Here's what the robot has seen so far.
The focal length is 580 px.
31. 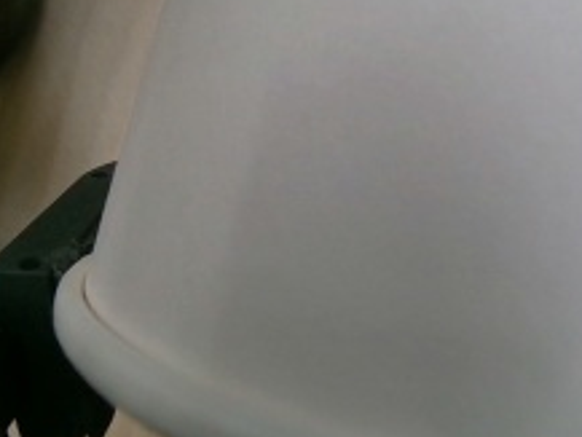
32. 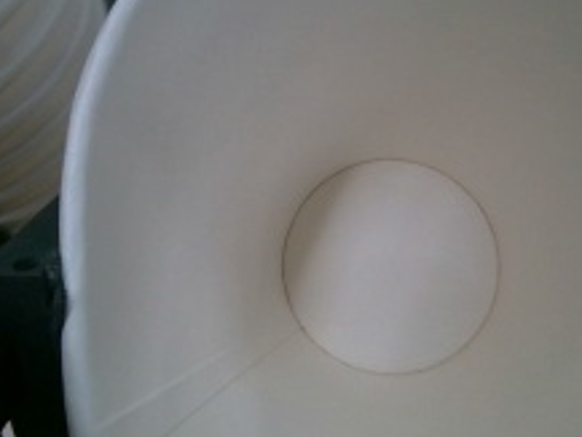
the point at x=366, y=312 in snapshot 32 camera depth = 159 millimeters
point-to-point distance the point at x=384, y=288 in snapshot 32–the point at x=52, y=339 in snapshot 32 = 103 millimeters
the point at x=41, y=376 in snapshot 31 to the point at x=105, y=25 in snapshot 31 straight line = 148 millimeters
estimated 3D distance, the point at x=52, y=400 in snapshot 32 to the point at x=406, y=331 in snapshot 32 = 102 millimeters
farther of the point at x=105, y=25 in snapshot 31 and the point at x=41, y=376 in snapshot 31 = the point at x=105, y=25 in snapshot 31
